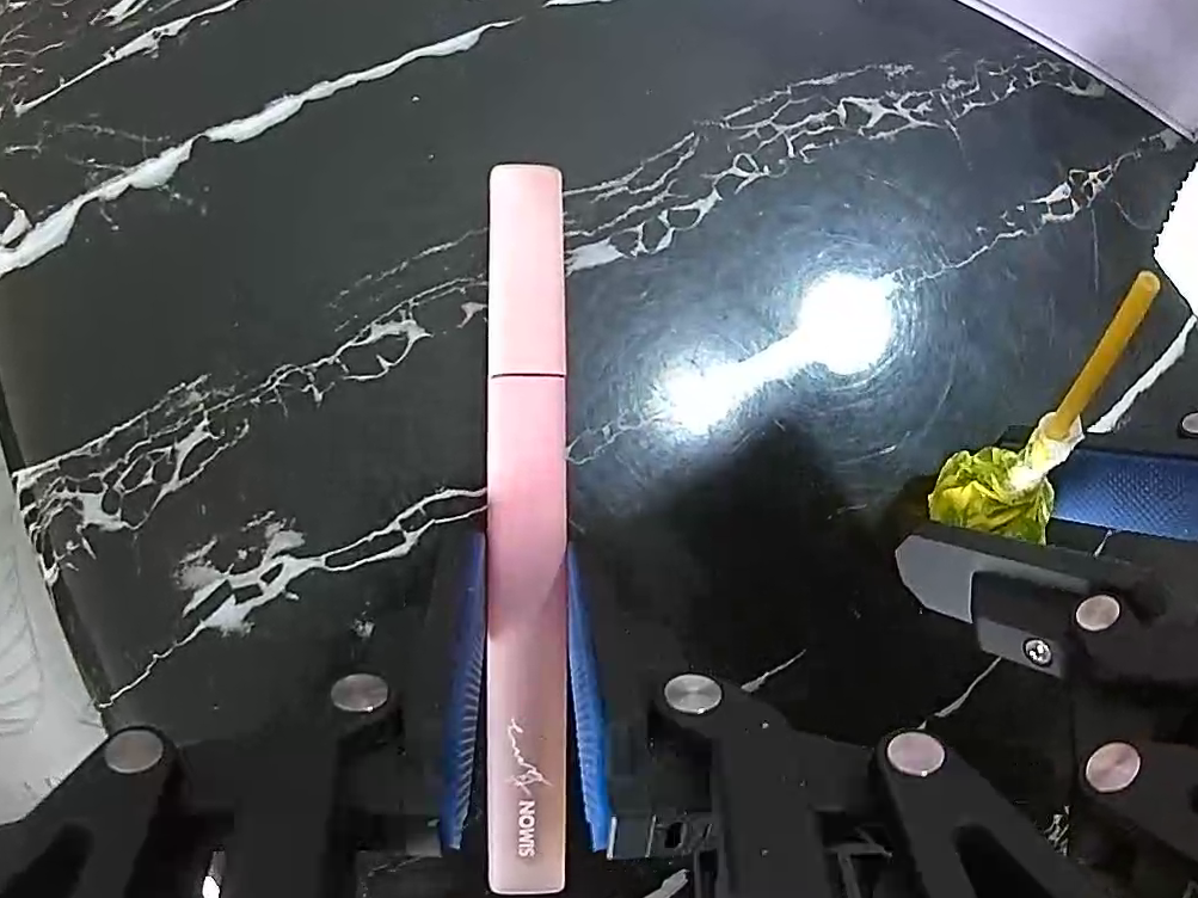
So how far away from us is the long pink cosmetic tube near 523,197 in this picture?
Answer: 13.3 centimeters, roughly.
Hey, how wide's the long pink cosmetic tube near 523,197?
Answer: Something like 1.3 centimeters.
